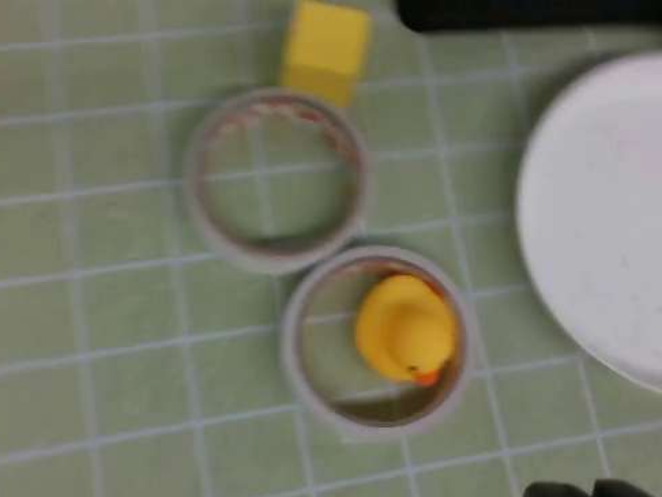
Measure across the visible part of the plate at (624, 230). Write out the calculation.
Actual span ≈ 17.1 cm
Opposite edges: (610, 63), (610, 368)
Apparent span = 368 - 63 = 305 px
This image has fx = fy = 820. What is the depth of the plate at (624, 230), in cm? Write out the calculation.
Depth = focal length × actual span / apparent span = 820 × 17.1 / 305 = 46.0 cm
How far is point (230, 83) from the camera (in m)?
0.434
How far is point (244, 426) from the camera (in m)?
0.391
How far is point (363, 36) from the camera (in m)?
0.409
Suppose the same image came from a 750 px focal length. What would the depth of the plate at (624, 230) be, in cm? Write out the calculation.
Depth = focal length × actual span / apparent span = 750 × 17.1 / 305 = 42.0 cm
